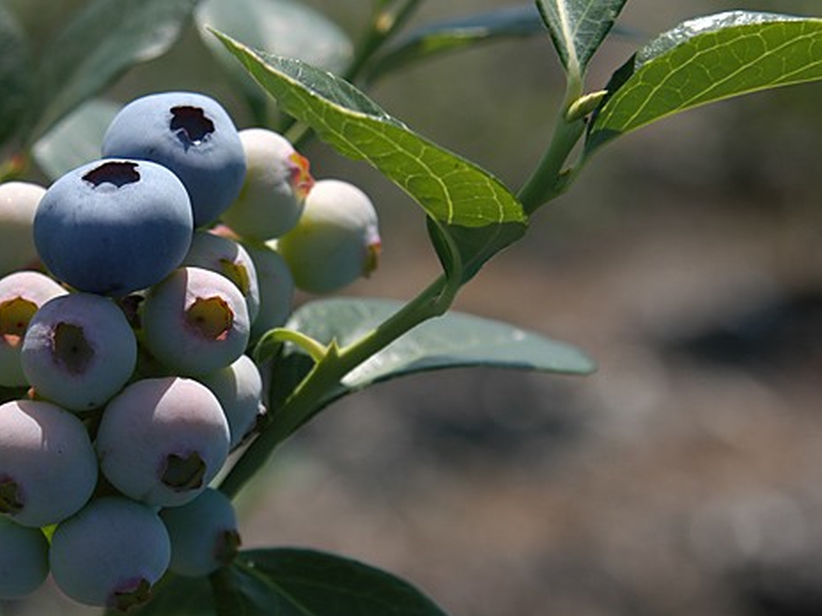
Say the depth of the ripe blue blueberry located at (114, 225). (in inches) No need to be exact. -> The ripe blue blueberry located at (114, 225) lies at roughly 8 inches from the camera.
